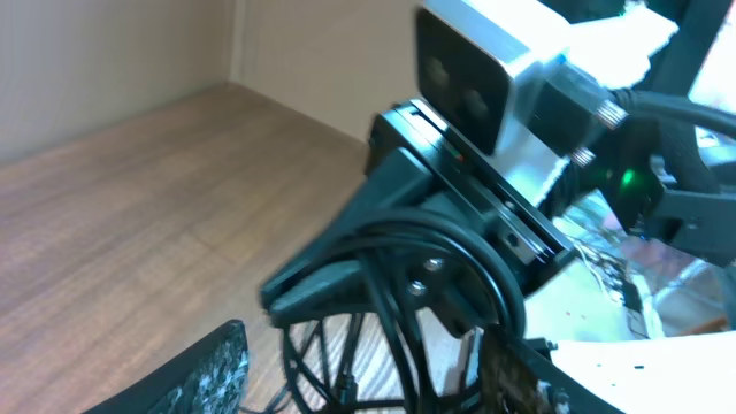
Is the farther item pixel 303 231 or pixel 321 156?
pixel 321 156

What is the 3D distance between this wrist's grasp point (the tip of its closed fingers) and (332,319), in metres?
0.444

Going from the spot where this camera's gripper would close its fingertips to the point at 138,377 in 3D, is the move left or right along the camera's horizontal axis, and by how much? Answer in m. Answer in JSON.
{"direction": "left", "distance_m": 0.246}

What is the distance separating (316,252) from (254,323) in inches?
15.44

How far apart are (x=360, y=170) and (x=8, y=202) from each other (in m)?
0.581

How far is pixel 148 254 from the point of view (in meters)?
0.514

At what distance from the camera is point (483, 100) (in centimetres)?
11.4

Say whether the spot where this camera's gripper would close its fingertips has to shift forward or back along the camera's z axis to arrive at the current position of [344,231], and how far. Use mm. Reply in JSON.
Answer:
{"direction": "forward", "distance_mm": 41}

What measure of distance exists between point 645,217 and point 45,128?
805 millimetres

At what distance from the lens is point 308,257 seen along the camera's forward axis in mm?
136

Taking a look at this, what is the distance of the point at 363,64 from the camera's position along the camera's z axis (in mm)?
840

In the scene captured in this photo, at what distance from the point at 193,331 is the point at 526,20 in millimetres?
479

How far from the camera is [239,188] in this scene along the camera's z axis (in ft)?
2.201

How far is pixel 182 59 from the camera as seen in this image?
0.805m

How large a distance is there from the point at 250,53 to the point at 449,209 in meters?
0.935

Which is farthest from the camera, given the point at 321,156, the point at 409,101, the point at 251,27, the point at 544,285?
the point at 251,27

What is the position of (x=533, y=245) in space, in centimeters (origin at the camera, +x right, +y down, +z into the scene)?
(6.2, 1.4, 14.1)

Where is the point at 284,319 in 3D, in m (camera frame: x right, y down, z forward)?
(-0.030, 0.040, 0.132)

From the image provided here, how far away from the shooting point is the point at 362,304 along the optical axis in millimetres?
147

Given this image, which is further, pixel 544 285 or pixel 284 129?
pixel 284 129

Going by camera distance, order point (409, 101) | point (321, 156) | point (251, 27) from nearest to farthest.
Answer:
point (409, 101)
point (321, 156)
point (251, 27)

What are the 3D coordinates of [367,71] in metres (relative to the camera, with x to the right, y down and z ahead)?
(-0.003, -0.309, 0.845)

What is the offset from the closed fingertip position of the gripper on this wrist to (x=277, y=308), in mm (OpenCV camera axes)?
(-31, 2, 35)

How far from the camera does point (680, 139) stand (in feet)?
0.581

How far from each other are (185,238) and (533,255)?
531 mm

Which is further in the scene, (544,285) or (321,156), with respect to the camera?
(321,156)

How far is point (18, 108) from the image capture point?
560 mm
